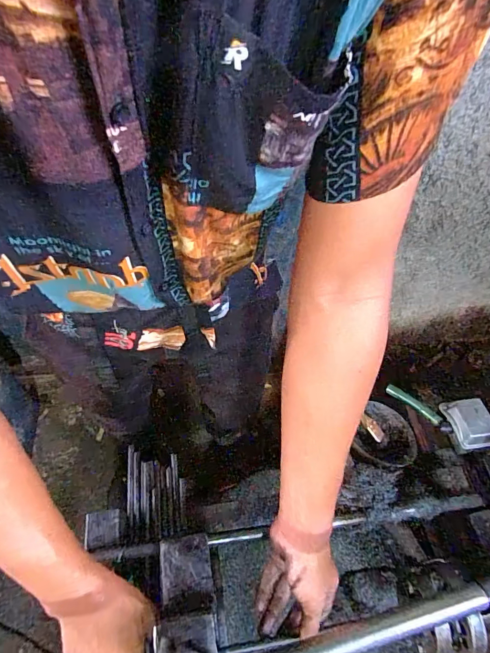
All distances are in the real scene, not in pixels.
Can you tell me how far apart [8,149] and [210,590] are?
452 mm

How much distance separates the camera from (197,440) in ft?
1.897

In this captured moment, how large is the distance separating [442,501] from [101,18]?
59.4 cm

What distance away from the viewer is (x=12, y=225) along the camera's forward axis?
248 mm

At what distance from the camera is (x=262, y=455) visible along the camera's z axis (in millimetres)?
579

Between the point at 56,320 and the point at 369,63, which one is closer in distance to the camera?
the point at 369,63

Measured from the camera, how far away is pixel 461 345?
4.635ft

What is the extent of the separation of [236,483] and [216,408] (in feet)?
0.382

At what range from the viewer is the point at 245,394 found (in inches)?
23.57

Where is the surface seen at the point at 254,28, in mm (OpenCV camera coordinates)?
(4, -132, 174)

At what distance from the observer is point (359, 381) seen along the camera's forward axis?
1.018ft

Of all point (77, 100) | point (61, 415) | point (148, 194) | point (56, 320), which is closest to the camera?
point (77, 100)

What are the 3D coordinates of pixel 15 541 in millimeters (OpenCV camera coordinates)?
(-177, 166, 289)

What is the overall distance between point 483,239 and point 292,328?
0.967 m

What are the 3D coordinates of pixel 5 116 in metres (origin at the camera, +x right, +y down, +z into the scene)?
(-0.112, -0.098, 0.180)

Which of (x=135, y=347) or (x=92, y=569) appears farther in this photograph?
(x=135, y=347)

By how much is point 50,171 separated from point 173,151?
0.067 metres

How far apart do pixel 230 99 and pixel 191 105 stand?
0.068ft

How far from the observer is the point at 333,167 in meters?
0.239

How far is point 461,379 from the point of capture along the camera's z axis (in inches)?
55.66

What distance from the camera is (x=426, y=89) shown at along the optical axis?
7.94 inches

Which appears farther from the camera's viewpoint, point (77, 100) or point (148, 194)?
point (148, 194)

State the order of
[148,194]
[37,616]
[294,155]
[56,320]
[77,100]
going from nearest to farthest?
[77,100]
[294,155]
[148,194]
[56,320]
[37,616]
